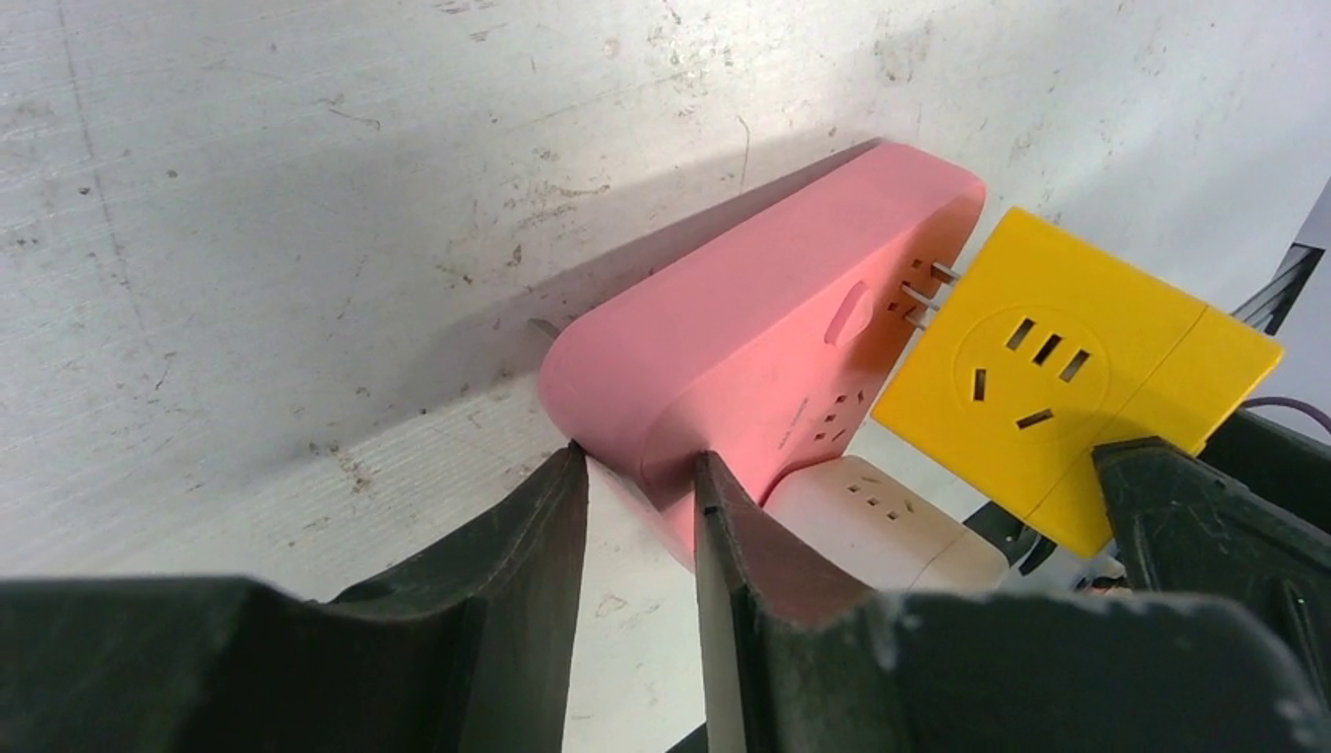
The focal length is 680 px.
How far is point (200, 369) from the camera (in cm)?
12.4
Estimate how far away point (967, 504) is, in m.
0.414
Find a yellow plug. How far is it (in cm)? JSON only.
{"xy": [1074, 356], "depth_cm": 14.7}
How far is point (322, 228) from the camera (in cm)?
12.4
